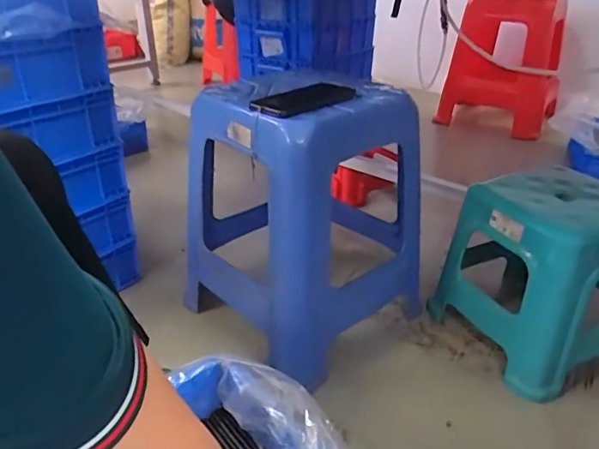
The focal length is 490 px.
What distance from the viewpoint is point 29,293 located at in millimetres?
230

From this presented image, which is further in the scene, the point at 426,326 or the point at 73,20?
the point at 426,326

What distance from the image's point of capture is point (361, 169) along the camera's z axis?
1.255m

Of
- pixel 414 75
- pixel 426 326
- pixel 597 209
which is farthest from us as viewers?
pixel 414 75

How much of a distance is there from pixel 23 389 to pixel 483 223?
73.0 centimetres

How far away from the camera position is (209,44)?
8.927 ft

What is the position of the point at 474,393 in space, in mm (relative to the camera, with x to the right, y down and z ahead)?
(276, 268, 782)

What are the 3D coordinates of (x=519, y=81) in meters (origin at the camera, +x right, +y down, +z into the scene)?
(0.696, -0.452, 1.566)

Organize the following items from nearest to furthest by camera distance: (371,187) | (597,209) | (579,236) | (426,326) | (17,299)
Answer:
1. (17,299)
2. (579,236)
3. (597,209)
4. (426,326)
5. (371,187)

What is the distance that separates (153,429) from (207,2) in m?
2.624

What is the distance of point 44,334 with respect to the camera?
232 mm

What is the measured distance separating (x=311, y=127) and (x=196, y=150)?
9.79 inches

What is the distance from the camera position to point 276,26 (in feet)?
5.177

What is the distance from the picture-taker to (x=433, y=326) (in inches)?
37.04

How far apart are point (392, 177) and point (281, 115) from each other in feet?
1.950

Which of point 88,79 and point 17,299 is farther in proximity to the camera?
point 88,79

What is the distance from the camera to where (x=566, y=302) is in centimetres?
72.6

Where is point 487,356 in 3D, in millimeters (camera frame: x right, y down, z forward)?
(328, 231, 863)

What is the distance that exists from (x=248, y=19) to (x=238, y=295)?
3.645 feet

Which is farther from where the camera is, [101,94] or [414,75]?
[414,75]

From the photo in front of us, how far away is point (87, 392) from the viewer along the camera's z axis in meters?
0.234

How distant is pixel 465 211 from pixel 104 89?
2.178ft

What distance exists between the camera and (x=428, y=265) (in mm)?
1252
